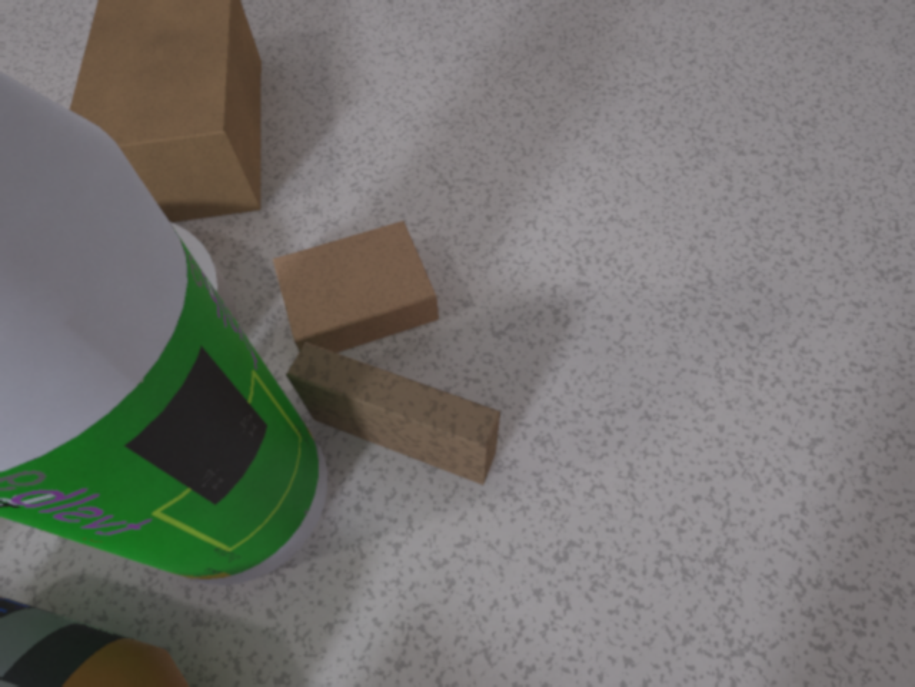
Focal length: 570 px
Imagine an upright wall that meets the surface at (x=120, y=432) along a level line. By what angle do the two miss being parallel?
0°
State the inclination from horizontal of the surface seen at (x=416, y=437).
90°
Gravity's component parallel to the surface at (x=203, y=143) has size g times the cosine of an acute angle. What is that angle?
1°
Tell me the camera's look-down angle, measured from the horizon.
60°
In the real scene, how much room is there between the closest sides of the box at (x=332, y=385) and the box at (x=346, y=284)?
17 millimeters
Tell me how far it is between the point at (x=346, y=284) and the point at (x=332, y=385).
65 millimeters
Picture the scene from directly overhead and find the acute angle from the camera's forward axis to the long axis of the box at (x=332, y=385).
66°
